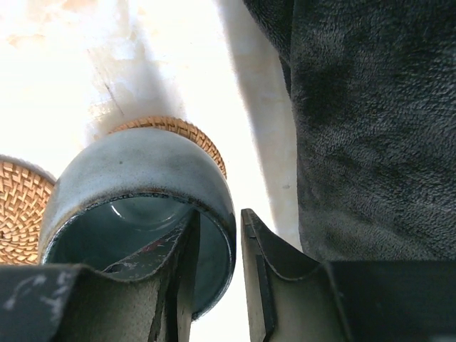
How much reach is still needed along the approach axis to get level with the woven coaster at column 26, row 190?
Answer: 1.0 inches
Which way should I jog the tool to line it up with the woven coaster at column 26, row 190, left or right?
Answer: Left
